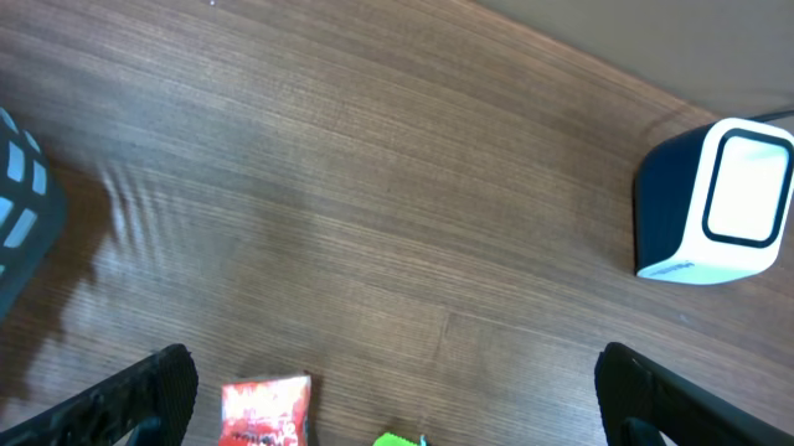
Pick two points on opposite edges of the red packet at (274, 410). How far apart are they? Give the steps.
Real span ~ 4.8 cm
Endpoints: (222, 410), (307, 410)
Span in pixels = 307 - 222 = 85 px
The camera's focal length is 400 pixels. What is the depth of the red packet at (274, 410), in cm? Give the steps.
Distance from the camera = focal length * real span / span in pixels = 400 * 4.8 / 85 = 22.6 cm
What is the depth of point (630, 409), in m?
0.082
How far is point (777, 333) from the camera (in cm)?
37.1
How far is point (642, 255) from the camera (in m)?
0.341
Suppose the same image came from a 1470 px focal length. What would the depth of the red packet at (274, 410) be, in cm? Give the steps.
Distance from the camera = focal length * real span / span in pixels = 1470 * 4.8 / 85 = 83.0 cm
